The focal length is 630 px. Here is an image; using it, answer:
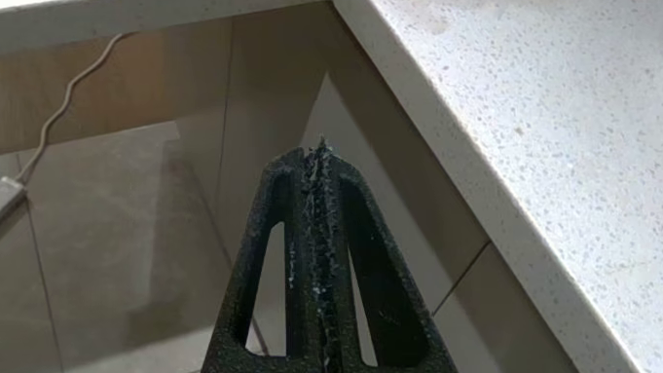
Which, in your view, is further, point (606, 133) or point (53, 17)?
point (606, 133)

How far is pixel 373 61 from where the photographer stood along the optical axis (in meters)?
0.482

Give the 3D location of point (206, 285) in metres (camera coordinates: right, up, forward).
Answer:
(-0.249, -0.198, 1.224)

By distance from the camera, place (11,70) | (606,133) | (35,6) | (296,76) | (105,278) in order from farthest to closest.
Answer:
(11,70)
(105,278)
(296,76)
(606,133)
(35,6)

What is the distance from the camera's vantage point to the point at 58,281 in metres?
1.160

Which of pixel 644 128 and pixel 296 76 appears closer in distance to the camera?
pixel 644 128

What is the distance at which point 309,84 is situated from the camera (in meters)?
0.649

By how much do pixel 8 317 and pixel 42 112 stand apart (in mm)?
536

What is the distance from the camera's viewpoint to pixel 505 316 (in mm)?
457

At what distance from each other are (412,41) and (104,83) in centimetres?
122.8

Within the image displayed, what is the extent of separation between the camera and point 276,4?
475 mm

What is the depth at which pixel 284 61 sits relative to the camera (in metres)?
0.687

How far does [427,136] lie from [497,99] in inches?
2.01

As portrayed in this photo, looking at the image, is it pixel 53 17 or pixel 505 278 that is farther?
pixel 505 278

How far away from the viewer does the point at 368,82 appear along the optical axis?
0.531 meters

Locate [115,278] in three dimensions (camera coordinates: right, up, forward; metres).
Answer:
(-0.427, -0.181, 1.189)

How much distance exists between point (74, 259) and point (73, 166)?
24.1cm

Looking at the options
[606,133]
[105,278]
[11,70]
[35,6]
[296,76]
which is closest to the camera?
[35,6]

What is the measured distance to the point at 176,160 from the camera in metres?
1.401

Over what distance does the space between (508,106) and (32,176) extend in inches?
45.23

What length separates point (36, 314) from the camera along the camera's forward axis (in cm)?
111.0

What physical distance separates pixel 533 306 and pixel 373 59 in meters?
0.208

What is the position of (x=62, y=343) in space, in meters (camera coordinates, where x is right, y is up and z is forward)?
(-0.494, -0.289, 1.090)
